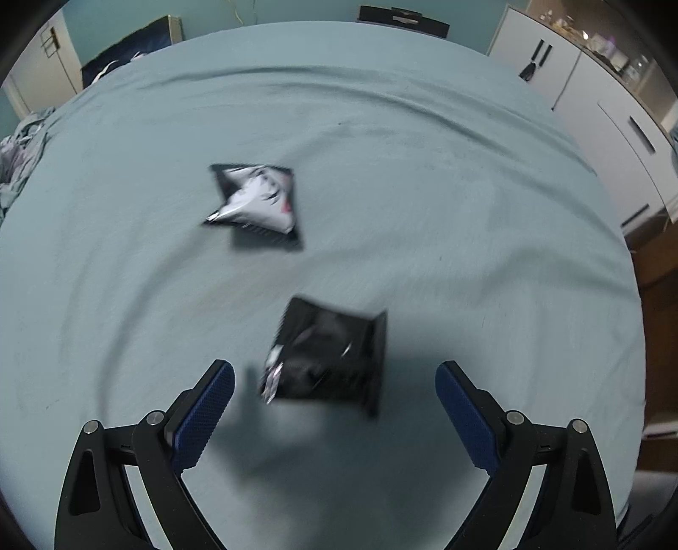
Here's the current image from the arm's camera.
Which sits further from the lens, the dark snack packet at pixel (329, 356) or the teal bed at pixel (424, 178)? The teal bed
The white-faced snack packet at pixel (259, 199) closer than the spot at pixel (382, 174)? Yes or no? Yes
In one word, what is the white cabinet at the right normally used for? Storage
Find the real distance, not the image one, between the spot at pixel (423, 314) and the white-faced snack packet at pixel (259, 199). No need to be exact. 11 cm
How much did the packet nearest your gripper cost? I can't tell from the photo.
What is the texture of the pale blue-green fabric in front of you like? It is plain, with soft wrinkles and folds running across it.
